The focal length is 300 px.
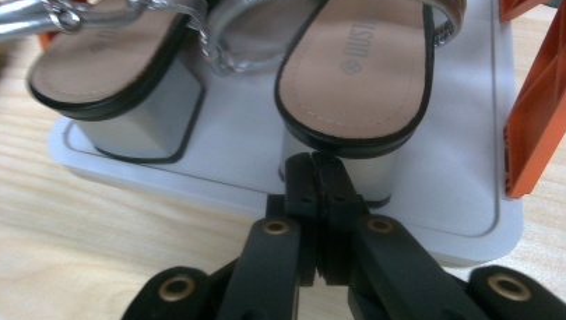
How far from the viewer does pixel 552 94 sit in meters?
0.11

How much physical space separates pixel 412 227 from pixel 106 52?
0.15m

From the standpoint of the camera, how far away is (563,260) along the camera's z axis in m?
0.13

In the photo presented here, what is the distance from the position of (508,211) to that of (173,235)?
5.93 inches

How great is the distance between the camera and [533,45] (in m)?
0.18

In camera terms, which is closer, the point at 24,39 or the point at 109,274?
the point at 109,274

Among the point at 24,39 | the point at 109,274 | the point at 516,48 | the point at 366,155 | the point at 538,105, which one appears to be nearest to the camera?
the point at 366,155

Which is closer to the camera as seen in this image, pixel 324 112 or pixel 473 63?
pixel 324 112

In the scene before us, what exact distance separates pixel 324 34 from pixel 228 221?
0.315 ft

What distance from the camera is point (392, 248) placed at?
0.06 meters

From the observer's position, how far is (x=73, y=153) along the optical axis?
16.4 cm

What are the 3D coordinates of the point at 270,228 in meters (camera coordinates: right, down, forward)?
(-0.003, 0.016, 0.073)

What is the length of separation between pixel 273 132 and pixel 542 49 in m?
0.12

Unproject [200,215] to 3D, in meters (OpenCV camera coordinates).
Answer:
(-0.041, 0.028, 0.153)

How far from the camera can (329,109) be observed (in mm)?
97

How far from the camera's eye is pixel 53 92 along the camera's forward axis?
0.384 ft

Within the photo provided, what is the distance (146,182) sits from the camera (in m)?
0.15

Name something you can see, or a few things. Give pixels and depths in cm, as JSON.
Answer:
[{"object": "orange rack post", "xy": [538, 116], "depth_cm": 11.7}]
